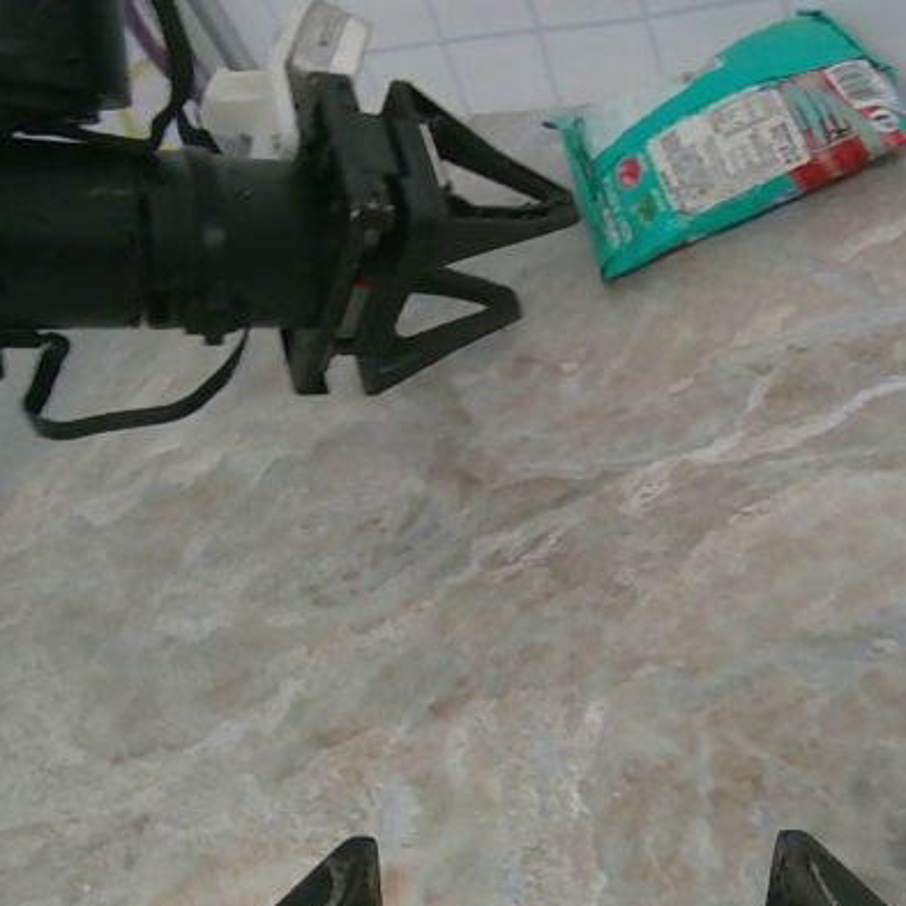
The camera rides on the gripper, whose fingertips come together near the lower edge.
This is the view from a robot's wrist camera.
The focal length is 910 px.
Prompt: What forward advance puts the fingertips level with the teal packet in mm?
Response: 352 millimeters

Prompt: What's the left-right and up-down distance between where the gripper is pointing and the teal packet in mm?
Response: right 92 millimeters / up 76 millimeters

